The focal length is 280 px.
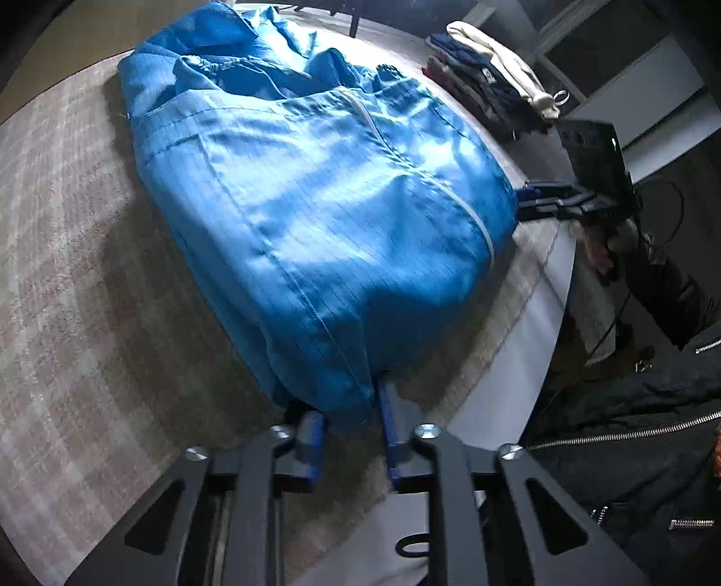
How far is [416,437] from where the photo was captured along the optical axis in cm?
7.7

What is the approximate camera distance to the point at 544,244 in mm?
339

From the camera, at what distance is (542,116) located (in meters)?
0.348

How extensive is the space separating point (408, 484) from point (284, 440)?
0.131ft

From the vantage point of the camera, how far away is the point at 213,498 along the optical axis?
0.185 ft

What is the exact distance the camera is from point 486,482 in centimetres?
6.3

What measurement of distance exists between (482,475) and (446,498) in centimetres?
1.9

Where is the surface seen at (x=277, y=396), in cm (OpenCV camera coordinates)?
(-3.3, 3.8, 10.6)

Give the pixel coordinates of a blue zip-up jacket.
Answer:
(316, 194)

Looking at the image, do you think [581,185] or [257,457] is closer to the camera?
[257,457]

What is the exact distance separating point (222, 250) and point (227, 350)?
69 mm

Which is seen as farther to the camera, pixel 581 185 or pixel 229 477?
pixel 581 185

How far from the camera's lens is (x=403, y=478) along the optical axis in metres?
0.066

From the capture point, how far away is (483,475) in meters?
0.062

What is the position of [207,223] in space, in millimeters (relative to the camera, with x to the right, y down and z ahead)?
(-63, -34, 101)

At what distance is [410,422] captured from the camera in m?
0.087

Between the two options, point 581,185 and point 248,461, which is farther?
point 581,185

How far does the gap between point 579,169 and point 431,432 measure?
0.320m
